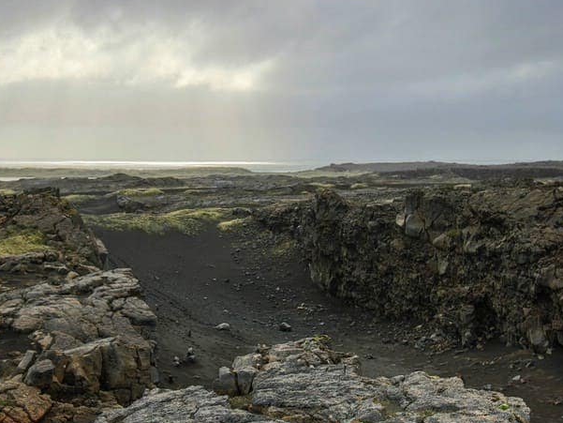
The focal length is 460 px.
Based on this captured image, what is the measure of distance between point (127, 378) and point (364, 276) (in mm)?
18567

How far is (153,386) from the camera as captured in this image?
14.2 metres

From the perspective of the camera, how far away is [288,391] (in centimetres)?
1363

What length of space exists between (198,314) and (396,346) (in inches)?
424

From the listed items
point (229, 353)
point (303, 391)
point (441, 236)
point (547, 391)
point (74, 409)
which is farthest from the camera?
point (441, 236)

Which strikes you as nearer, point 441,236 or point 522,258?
point 522,258

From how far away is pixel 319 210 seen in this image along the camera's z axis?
33.9 m

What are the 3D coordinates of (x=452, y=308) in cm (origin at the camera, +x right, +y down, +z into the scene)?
(805, 463, 2357)

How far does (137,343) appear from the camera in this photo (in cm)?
1524

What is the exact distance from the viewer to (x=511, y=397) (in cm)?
1513

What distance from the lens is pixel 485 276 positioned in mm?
22727

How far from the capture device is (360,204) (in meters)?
33.0

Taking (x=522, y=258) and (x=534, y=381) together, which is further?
(x=522, y=258)

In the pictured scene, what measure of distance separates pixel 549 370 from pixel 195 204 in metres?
47.5

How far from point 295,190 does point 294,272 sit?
4500cm

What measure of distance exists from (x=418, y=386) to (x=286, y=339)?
1081cm

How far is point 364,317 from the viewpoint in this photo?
28.5 m

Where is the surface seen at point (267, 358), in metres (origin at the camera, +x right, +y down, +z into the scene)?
(-0.57, 5.27, 16.69)

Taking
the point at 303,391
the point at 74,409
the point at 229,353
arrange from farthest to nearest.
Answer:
the point at 229,353
the point at 303,391
the point at 74,409

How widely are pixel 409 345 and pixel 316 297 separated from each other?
898 cm

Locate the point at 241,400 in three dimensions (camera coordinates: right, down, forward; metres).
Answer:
(-1.18, 5.34, 13.08)

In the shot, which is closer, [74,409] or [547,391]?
[74,409]

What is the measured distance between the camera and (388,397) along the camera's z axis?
1364 cm
